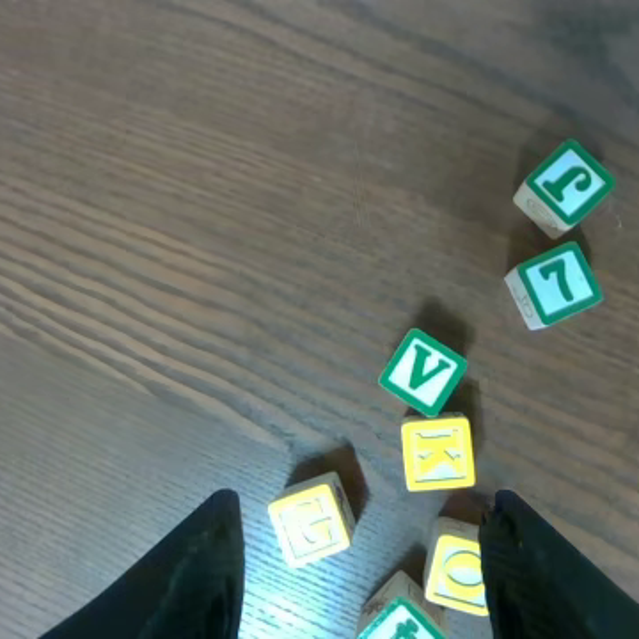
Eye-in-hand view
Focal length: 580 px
**Question:** Loading items starting from the right side of the image, is the yellow-edged block located at (x=311, y=515) loaded after or before the yellow block located at (x=433, y=437)?
**Answer:** after

**Question:** If the image were rotated 180 degrees, which side of the yellow block located at (x=433, y=437) would the yellow-edged block located at (x=311, y=515) be on, left or right?
**Answer:** right

